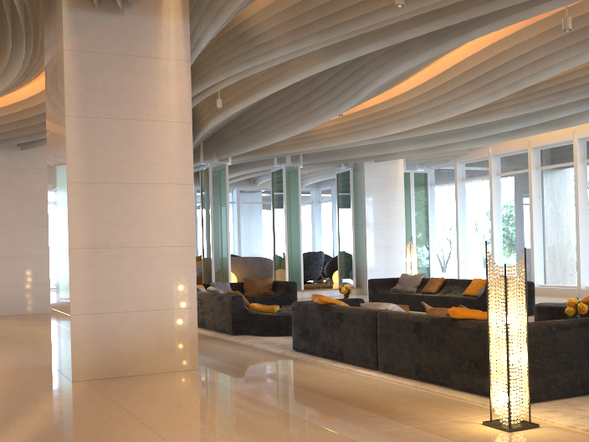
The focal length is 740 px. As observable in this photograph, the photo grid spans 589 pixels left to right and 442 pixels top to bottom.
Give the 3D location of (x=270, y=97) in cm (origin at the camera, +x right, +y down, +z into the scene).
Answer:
(-44, -229, 1389)

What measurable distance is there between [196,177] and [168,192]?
58.8 feet

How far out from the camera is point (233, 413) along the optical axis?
5346 millimetres

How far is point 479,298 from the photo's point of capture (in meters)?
12.1

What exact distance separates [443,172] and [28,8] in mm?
15208

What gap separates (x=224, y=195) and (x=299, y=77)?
8486 millimetres

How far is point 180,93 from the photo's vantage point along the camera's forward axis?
752 centimetres

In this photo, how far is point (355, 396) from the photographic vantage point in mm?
5852

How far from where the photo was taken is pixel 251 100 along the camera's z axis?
1164cm

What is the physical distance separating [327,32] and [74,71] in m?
2.82

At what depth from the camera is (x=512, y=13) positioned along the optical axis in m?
7.89

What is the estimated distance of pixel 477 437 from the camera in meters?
4.48

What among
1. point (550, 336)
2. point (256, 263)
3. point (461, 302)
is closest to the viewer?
point (550, 336)

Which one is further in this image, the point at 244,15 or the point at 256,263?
the point at 256,263

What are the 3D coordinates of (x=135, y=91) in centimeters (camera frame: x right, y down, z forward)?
(-156, -126, 731)

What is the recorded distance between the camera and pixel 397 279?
1526 centimetres

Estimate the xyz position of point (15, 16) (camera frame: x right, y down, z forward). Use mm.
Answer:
(-3515, -2573, 9425)

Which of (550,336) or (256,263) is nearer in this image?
(550,336)

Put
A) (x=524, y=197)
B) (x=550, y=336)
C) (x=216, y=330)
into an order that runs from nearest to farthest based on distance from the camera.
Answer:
(x=550, y=336) < (x=216, y=330) < (x=524, y=197)

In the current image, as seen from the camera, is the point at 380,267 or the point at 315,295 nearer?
the point at 315,295

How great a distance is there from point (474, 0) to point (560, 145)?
1036 cm

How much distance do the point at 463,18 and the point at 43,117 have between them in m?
8.59

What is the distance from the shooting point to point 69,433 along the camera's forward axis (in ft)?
15.9
